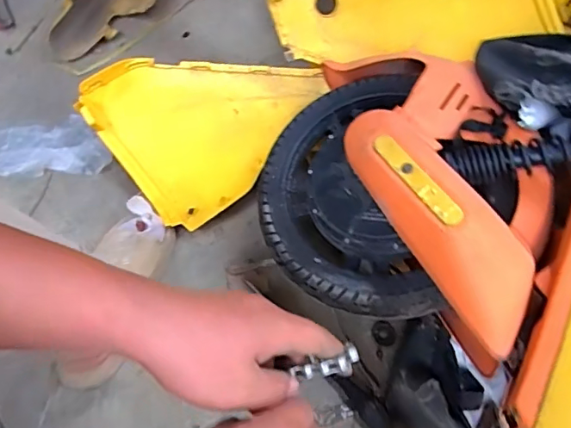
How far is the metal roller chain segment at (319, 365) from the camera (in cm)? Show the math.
Edge pixels: (294, 377), (357, 350)
Physical size ≈ 4.9 cm
Size in pixels = √((357 − 294)² + (377 − 350)²) = 69 px
Focal length ≈ 500 px
Depth = focal length × physical size / size in pixels = 500 × 4.9 / 69 = 35.5 cm
